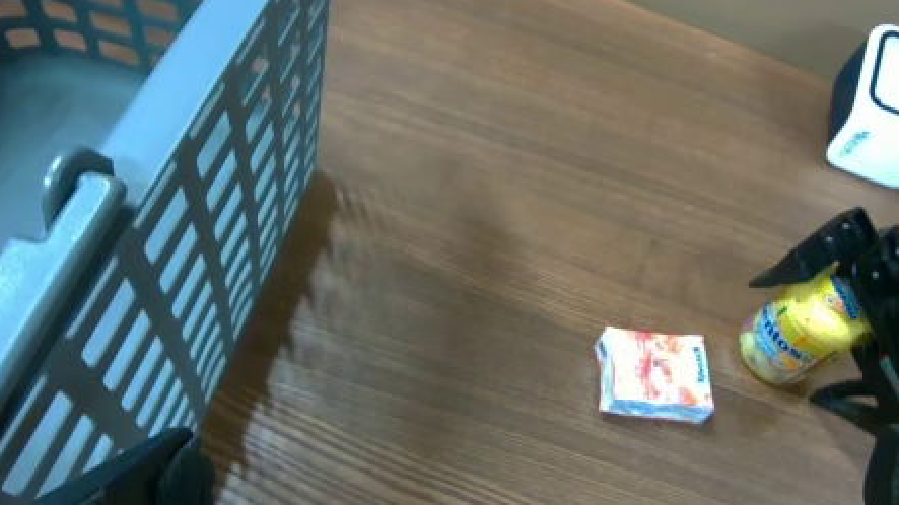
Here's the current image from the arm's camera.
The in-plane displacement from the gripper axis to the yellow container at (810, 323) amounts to 17 cm to the right and 16 cm down.
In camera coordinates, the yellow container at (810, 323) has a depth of 42 cm.
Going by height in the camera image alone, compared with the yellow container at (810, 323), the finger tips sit lower.
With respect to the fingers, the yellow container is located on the right.
